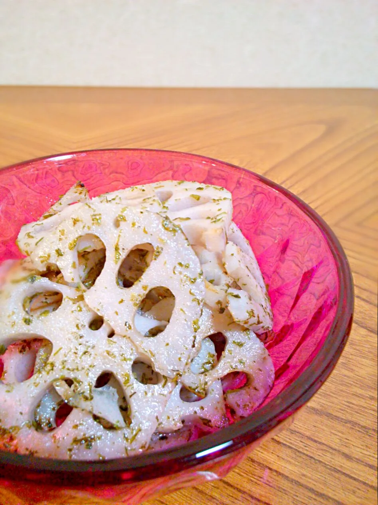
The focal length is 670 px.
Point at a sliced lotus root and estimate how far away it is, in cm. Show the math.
Location: (159, 272)
Opposite edges: (82, 206), (191, 348)
Apparent span = √((191 - 82)² + (348 - 206)²) = 179 px
True span ≈ 5.6 cm
Depth = focal length × true span / apparent span = 670 × 5.6 / 179 = 21.0 cm
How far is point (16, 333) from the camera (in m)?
0.21
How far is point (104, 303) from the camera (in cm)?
20.7
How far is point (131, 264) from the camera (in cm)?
22.9
